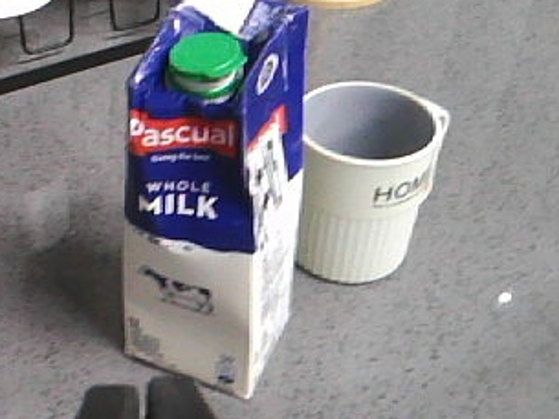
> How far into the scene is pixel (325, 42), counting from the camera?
I'd say 781 millimeters.
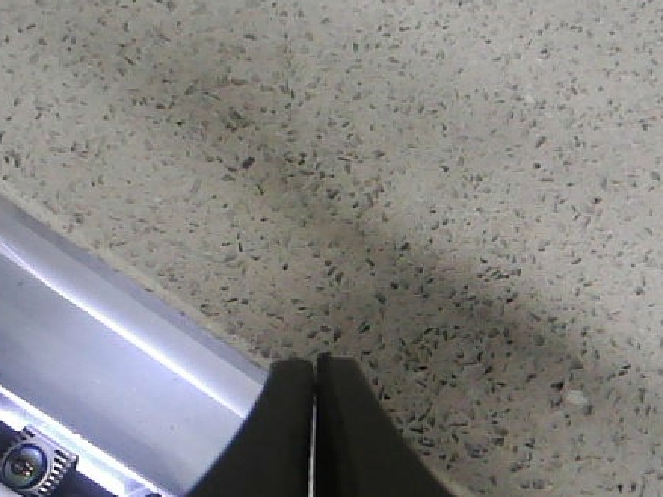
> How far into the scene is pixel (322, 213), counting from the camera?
I'd say 197 millimeters.
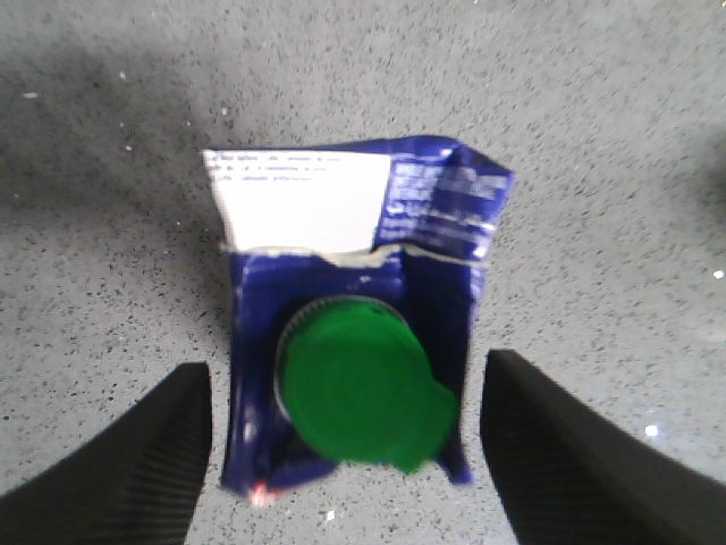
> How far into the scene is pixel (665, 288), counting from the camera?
I'd say 334 millimeters.
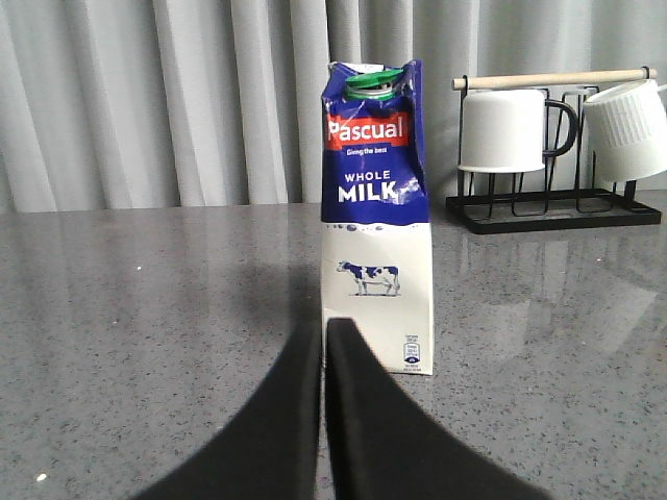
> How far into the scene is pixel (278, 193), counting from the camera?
I'd say 781 millimeters.
